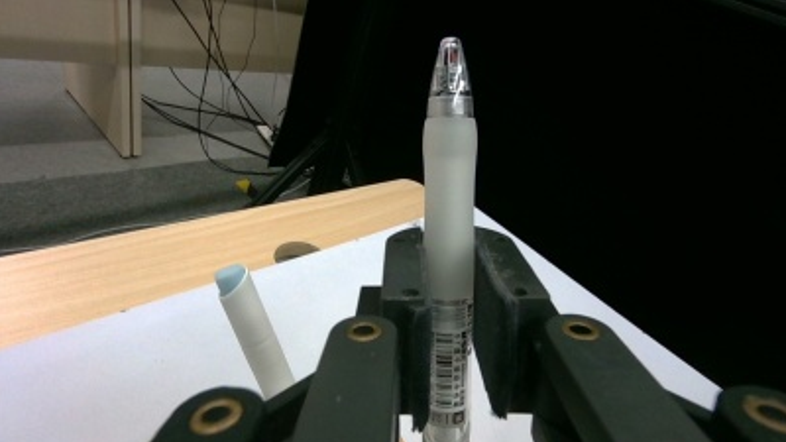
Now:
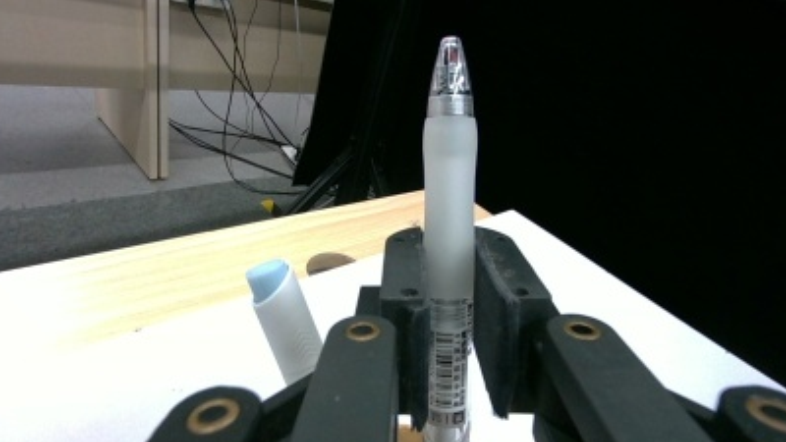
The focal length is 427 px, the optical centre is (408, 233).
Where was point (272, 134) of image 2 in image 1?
[247, 114]
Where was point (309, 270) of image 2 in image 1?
[276, 257]
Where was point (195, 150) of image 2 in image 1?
[169, 127]
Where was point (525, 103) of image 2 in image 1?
[493, 95]
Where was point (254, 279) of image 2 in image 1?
[219, 280]
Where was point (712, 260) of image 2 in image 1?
[654, 249]
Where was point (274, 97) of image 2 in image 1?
[250, 76]
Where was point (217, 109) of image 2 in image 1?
[191, 85]
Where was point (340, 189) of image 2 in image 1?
[316, 171]
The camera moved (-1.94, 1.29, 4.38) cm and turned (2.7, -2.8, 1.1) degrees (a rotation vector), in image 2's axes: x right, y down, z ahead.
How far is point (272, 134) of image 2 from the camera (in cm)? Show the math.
In image 1: (247, 114)
Lens distortion: small
Corrected for the turn = (247, 114) rotated by (-2.7, 2.8, -1.1) degrees = (270, 140)
Shift in y = 140 − 134 = 6 px, too small to triangulate
Estimated depth ≈ 186.7 cm
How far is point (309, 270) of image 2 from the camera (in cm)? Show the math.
In image 1: (276, 257)
Lens distortion: small
Corrected for the turn = (276, 257) rotated by (-2.7, 2.8, -1.1) degrees = (299, 279)
Shift in x = 299 − 309 = -10 px
Pixels from centre = 299 − 408 = -109 px
Depth = (focal length × move right − pixels from centre × move ahead) ÷ shift = (427 × (-1.94) − (-109) × 4.38) ÷ (-10) = (-828.38 − (-477.42)) ÷ (-10) = -350.96 ÷ (-10) = 35.1 cm
